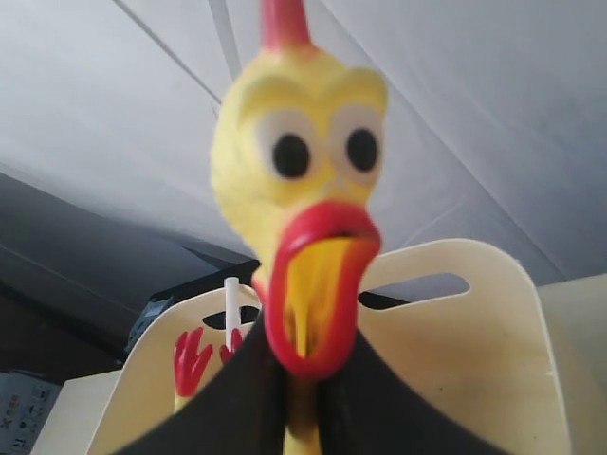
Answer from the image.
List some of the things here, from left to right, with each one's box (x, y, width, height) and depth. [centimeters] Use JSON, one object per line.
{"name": "beige plastic bin", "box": [88, 239, 519, 216], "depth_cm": 33.8}
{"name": "white stick", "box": [224, 277, 17, 74], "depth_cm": 34.7}

